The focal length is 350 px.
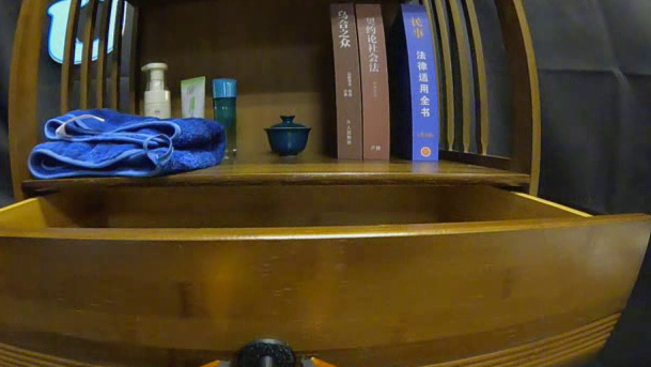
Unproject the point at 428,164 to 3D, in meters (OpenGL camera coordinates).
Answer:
(0.130, 0.029, -0.429)

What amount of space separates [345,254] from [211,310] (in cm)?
6.4

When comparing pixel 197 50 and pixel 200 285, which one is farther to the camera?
pixel 197 50

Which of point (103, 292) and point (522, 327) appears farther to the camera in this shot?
point (522, 327)

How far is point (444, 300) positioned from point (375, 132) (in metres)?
0.375

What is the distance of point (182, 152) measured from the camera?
320 millimetres

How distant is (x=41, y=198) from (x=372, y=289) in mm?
337

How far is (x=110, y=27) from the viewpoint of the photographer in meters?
0.474

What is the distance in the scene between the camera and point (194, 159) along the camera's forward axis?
0.336 metres

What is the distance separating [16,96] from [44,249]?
0.880 feet

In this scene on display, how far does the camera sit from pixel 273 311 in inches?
5.43

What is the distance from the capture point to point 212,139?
1.328ft

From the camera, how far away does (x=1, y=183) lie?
814mm

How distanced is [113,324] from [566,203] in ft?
3.074

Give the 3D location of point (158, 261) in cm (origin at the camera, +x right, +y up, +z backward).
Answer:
(-6.8, -3.6, -12.9)

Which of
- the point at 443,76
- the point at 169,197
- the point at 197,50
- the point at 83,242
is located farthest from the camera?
the point at 197,50

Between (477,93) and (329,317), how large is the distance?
39.9 centimetres

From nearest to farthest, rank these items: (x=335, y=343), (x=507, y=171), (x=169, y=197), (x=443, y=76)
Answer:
(x=335, y=343) < (x=507, y=171) < (x=169, y=197) < (x=443, y=76)

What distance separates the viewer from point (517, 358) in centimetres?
16.7

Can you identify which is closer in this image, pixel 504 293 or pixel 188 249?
pixel 188 249

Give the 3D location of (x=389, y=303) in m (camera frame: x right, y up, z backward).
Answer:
(0.030, -0.060, -0.146)

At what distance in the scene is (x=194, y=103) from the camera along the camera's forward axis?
0.525 metres

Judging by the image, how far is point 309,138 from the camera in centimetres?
65.6
